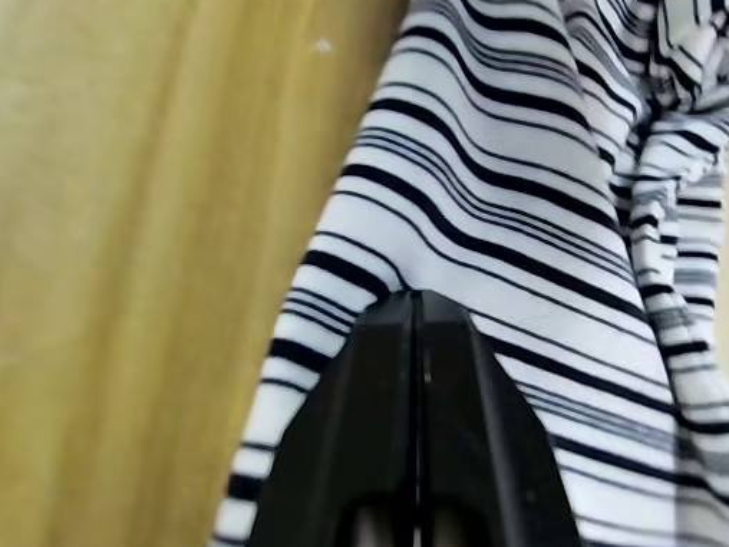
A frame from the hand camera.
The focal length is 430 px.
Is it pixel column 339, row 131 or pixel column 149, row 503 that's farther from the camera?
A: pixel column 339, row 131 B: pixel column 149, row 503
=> A
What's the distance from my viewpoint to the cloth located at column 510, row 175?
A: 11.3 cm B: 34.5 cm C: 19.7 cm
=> A
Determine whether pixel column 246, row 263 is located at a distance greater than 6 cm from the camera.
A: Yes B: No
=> A
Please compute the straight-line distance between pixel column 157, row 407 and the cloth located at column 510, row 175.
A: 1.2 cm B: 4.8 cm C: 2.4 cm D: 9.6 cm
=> D
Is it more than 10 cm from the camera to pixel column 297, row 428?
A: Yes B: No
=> B
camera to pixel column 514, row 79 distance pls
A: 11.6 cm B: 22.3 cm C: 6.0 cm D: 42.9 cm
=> A
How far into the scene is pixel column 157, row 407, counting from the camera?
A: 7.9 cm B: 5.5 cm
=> A
